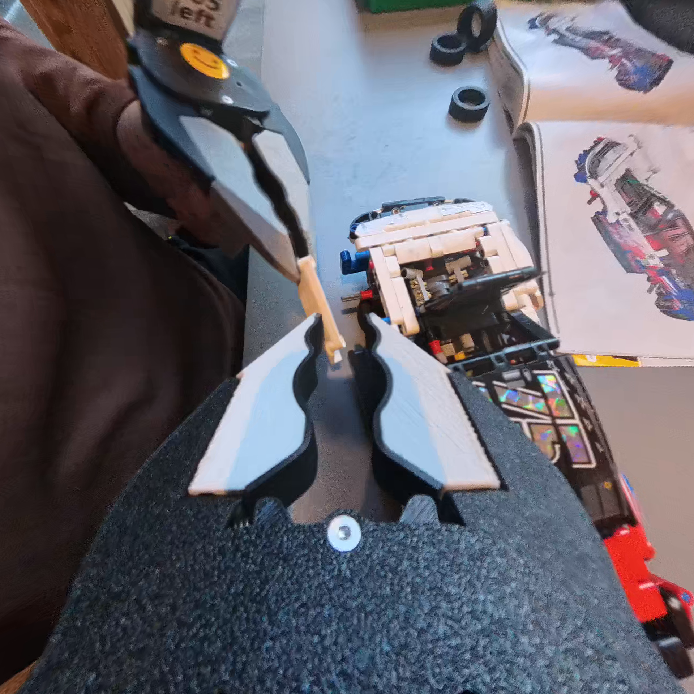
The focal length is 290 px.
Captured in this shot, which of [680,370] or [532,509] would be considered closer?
[532,509]

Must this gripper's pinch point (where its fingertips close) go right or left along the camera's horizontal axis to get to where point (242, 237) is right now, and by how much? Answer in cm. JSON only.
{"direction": "left", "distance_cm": 6.3}

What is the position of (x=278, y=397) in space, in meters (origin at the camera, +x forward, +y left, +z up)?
(0.086, 0.020, -0.015)

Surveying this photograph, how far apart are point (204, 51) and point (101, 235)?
0.130 m

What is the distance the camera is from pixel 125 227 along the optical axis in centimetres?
20.9

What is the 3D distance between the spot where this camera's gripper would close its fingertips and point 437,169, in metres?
0.254

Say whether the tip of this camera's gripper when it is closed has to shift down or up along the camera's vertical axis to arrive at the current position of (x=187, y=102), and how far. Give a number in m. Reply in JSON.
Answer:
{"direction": "up", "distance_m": 0.119}

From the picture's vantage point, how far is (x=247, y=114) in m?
0.179

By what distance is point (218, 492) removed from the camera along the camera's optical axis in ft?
0.204

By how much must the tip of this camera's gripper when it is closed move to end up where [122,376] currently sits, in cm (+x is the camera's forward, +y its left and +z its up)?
(2.1, 13.4, -3.1)

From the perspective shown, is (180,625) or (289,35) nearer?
(180,625)

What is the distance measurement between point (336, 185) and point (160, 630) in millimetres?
335

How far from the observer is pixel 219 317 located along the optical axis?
26.0cm

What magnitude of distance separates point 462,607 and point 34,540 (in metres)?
0.196

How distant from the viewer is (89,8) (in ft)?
2.014

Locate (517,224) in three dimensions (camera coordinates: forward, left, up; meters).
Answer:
(0.284, -0.166, 0.119)

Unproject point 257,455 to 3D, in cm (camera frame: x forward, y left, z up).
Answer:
(7.0, 2.1, -2.6)

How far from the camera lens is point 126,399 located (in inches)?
6.78

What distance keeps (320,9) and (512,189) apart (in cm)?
39.9

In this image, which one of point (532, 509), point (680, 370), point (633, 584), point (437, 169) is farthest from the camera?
point (437, 169)

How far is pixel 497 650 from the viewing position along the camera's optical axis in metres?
0.040

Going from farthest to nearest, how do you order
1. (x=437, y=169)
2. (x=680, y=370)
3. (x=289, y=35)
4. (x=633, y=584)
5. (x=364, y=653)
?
(x=289, y=35) → (x=437, y=169) → (x=680, y=370) → (x=633, y=584) → (x=364, y=653)

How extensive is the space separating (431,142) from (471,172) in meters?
0.058

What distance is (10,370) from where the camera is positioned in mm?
132

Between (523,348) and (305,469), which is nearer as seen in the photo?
(305,469)

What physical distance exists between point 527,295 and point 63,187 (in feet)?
0.970

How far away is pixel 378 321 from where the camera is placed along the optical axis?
0.417 ft
